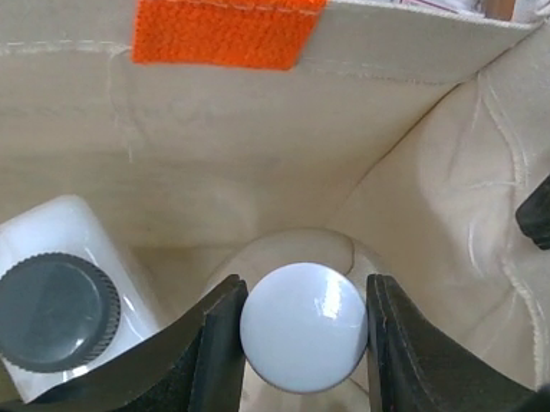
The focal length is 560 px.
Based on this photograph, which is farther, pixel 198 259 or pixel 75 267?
pixel 198 259

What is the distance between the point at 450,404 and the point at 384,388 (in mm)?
42

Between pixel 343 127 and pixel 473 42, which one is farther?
pixel 343 127

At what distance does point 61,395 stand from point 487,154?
129 millimetres

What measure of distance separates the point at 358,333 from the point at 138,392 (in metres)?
0.062

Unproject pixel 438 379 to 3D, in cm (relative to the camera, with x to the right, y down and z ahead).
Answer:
(2.3, 2.5, 7.7)

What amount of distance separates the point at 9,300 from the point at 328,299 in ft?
0.327

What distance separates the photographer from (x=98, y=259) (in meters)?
0.189

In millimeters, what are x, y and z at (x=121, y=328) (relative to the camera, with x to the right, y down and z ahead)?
(-49, 39, 185)

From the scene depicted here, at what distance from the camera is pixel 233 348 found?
0.122 metres

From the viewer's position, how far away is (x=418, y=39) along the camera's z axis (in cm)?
14.5

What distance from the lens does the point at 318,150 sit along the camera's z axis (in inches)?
8.58

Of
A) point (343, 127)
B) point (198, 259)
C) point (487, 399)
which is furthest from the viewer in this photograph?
point (198, 259)

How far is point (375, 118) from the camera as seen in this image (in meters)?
0.190

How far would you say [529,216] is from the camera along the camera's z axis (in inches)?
5.16

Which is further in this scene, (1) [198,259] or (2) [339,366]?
(1) [198,259]

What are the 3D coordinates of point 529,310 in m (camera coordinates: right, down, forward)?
(0.065, 0.027, 0.138)

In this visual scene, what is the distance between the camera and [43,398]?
74mm

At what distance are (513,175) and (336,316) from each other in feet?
0.215

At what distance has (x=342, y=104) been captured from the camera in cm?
18.0

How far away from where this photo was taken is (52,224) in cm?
19.2

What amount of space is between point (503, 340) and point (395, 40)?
8.5 centimetres

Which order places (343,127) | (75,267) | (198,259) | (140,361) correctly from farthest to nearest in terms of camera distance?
(198,259) > (343,127) > (75,267) > (140,361)
